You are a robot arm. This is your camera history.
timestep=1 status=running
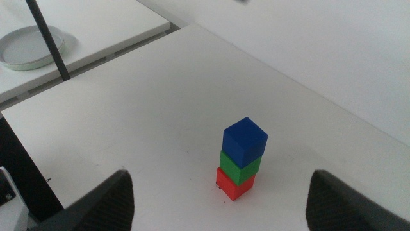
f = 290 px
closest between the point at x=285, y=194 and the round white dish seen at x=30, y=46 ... point at x=285, y=194
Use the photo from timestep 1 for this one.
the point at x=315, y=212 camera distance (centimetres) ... 11
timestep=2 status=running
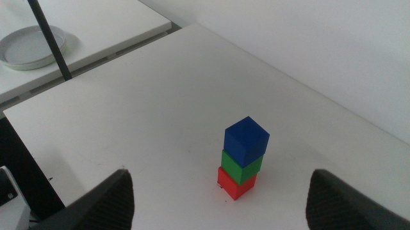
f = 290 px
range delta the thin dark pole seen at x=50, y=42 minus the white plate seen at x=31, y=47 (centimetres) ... -15
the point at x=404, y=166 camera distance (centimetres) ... 59
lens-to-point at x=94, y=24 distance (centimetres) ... 90
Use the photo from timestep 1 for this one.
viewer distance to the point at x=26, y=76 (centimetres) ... 75
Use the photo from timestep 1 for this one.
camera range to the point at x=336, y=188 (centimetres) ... 10
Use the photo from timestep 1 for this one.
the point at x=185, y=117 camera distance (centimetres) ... 66
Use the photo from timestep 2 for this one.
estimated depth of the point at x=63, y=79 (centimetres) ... 79
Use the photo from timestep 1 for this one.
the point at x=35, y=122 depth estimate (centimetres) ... 65
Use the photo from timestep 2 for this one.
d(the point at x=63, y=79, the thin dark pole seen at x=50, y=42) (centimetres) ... 15
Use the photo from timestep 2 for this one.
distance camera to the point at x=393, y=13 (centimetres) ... 52
